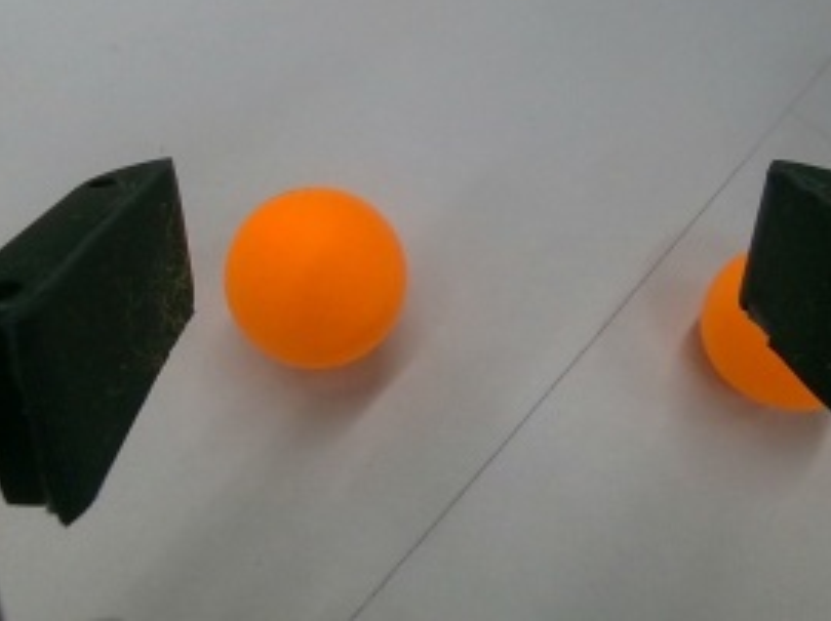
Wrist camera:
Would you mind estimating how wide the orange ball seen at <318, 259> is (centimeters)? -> 3.7 centimeters
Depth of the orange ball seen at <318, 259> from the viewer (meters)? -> 0.133 meters
